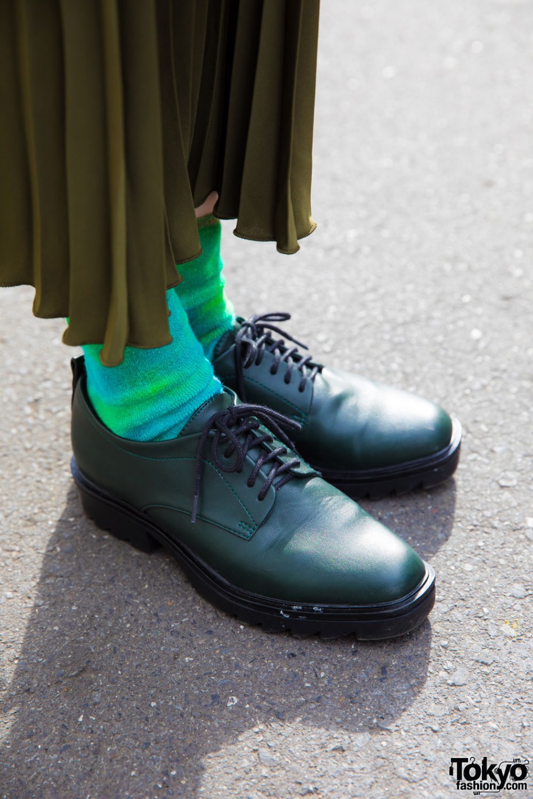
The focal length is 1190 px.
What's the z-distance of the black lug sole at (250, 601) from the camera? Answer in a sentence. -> The camera sees the black lug sole at (250, 601) at a depth of 76.0 centimeters.
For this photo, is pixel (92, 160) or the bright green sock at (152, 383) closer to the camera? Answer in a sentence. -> For pixel (92, 160) versus the bright green sock at (152, 383), closer to the camera is pixel (92, 160).
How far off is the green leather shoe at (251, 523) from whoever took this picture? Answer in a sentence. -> The distance from the camera to the green leather shoe at (251, 523) is 75.9 centimeters.
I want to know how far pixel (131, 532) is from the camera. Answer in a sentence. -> Seen from the camera, pixel (131, 532) lies at a depth of 82.1 centimeters.
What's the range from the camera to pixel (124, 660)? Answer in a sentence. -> From where the picture was taken, pixel (124, 660) is about 75.5 centimeters away.
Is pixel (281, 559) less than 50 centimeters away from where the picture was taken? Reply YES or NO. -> NO
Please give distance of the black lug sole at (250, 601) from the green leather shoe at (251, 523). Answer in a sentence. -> The estimated distance from the green leather shoe at (251, 523) to the black lug sole at (250, 601) is 5.0 centimeters.
